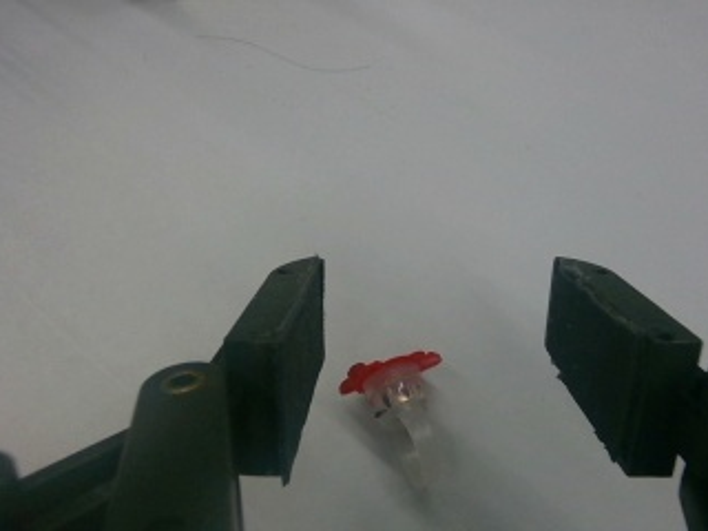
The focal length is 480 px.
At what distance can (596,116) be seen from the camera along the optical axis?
209 mm

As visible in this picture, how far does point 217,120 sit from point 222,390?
162 mm

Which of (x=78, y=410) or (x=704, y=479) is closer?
(x=704, y=479)

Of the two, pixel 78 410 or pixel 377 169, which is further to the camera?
pixel 377 169

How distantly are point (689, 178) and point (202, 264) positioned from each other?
195mm

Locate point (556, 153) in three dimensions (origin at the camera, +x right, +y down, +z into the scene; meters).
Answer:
(0.085, -0.047, 0.196)

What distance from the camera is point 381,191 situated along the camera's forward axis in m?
0.183

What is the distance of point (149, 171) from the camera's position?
0.188m

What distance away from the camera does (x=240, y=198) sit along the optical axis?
0.593 ft

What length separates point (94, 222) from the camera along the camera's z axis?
17.4cm

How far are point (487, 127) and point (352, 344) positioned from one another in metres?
0.116

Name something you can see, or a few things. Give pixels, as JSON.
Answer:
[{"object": "thin hair-like thread", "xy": [290, 60]}]

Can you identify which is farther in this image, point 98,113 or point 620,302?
point 98,113

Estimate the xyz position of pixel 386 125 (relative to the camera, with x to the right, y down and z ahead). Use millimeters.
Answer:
(14, -60, 204)

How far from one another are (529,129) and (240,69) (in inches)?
5.24

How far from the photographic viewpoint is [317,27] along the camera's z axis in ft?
0.796

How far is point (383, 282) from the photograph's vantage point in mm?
161

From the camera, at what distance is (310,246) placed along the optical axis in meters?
0.169
